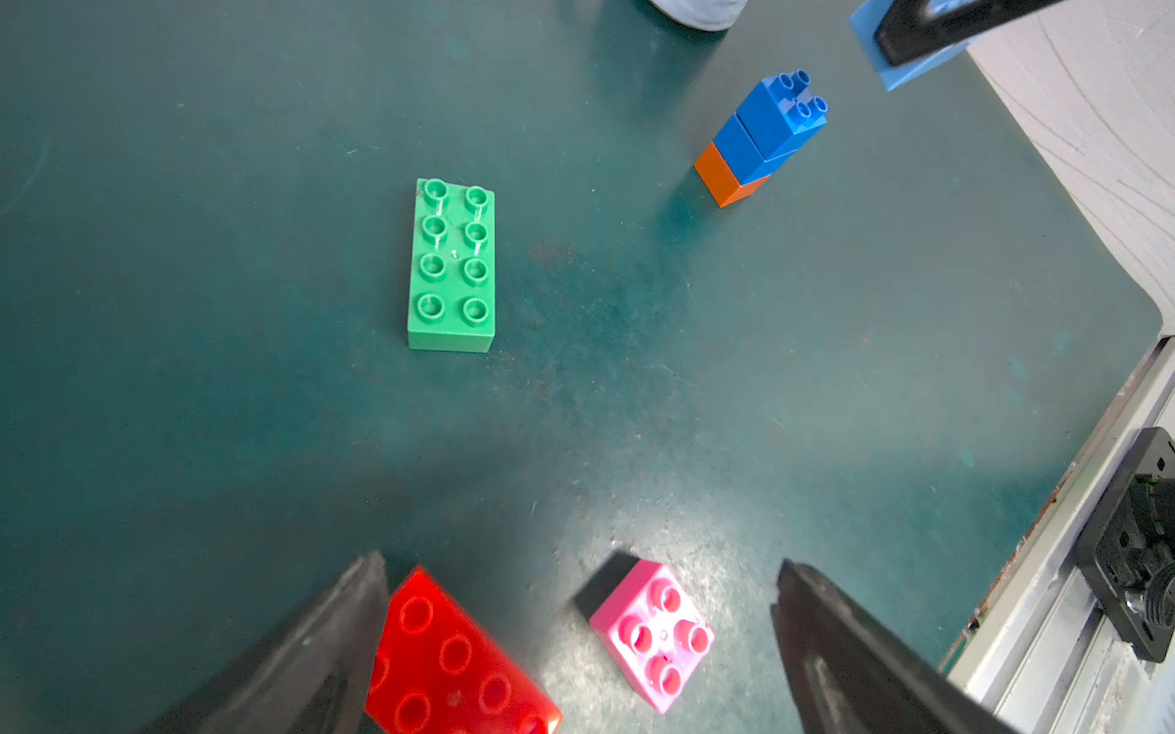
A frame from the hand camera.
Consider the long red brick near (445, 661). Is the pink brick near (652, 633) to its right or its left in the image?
right
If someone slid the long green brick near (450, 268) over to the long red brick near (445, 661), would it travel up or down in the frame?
down
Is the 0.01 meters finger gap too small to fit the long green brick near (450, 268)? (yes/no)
yes
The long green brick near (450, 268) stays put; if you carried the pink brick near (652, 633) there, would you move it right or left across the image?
left
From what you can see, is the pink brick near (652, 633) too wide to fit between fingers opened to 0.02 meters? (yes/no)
yes
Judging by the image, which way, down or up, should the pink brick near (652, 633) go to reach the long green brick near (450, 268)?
up
